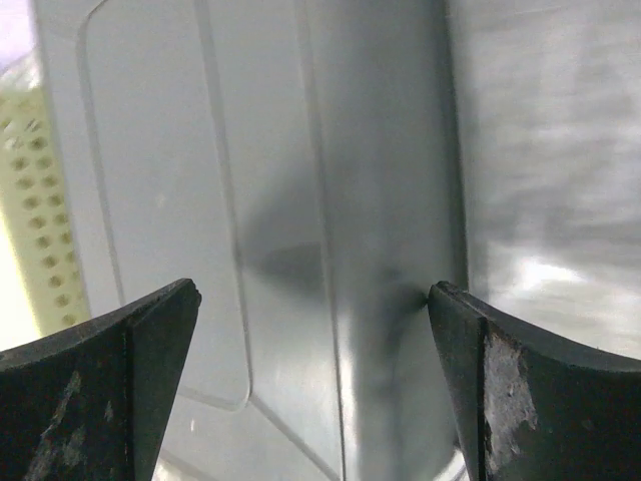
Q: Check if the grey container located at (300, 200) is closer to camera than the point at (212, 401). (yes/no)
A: Yes.
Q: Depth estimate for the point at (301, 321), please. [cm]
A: 15.4cm.
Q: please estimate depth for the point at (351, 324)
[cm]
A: 14.0cm.
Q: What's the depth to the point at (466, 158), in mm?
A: 170mm.
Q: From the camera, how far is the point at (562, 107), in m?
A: 0.147m.
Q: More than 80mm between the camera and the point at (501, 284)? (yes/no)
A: Yes.
